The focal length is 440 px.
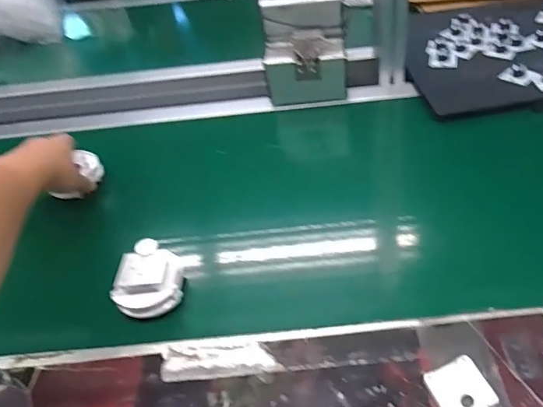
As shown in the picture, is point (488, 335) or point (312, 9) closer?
point (488, 335)

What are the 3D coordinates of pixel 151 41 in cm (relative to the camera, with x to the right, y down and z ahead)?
(-37.8, -51.9, 146.7)

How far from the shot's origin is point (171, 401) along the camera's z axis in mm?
403

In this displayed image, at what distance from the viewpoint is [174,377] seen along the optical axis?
1.373 ft

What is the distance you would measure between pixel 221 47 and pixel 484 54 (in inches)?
44.69

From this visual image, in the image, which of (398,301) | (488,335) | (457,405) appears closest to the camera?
(457,405)

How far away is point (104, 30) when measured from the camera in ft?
4.588

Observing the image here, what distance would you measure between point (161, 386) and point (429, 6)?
88.3 centimetres

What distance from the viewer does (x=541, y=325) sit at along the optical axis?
0.380 metres

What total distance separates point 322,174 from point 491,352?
658 millimetres

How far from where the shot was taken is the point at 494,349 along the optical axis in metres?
0.371

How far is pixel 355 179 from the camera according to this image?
986 millimetres

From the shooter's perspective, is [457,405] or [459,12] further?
[459,12]

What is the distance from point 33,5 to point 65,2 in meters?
0.327

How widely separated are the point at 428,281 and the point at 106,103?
29.72 inches

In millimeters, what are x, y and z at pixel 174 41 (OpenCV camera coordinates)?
(-323, -548, 1540)

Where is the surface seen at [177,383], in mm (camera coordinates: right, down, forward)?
(-84, 163, 414)

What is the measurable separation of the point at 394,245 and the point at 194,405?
705 millimetres

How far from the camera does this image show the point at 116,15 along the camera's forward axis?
1363 mm

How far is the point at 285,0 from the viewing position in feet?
2.202

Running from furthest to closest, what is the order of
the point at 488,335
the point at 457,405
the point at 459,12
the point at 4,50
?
the point at 4,50 > the point at 459,12 > the point at 488,335 > the point at 457,405

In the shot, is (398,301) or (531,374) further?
(398,301)

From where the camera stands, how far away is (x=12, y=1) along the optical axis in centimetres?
101.3
